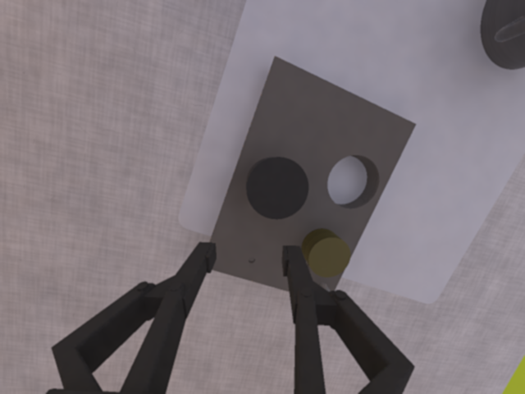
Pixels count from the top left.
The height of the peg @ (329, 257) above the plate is 2.3 cm.
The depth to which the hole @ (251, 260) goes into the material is 0.4 cm.
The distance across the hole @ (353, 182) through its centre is 5.3 cm.
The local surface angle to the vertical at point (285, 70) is 90°.
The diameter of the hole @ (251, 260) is 0.7 cm.
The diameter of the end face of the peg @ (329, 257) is 4.0 cm.
